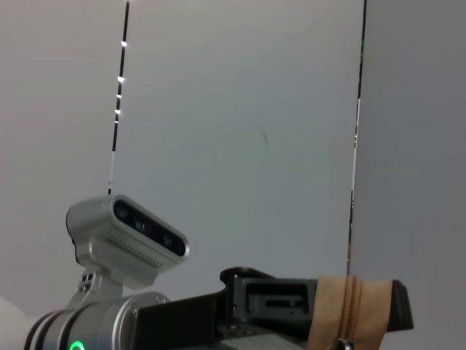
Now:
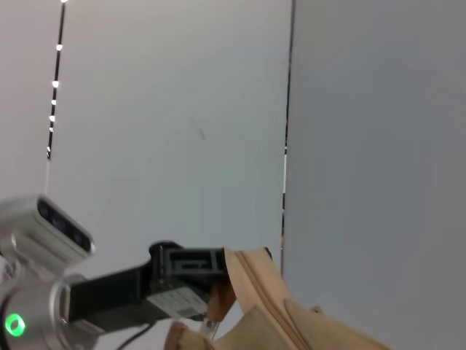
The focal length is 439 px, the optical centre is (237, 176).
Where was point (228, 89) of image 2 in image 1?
[292, 91]
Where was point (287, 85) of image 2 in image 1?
[357, 84]
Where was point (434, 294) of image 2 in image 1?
out of view
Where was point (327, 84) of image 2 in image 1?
[402, 82]
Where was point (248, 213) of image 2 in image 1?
[315, 221]
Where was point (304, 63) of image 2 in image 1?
[376, 60]
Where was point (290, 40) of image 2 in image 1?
[360, 36]
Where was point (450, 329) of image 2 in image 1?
out of view
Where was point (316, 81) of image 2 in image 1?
[389, 79]
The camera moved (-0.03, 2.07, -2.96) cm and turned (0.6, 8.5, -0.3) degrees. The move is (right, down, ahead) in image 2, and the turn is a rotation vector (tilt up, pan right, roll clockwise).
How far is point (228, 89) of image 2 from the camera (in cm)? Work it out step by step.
Match in image 1: (292, 91)
Lens distortion: small
Without the rotation = (292, 91) rotated by (-0.6, -8.5, 0.3) degrees = (227, 97)
Parallax in y = 97 - 89 = 8 px, too small to triangulate
Depth ≈ 82.0 cm
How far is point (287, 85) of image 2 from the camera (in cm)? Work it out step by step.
Match in image 1: (357, 84)
Lens distortion: small
Without the rotation = (357, 84) rotated by (-0.6, -8.5, 0.3) degrees = (290, 92)
Parallax in y = 92 - 85 = 7 px, too small to triangulate
Depth ≈ 89.1 cm
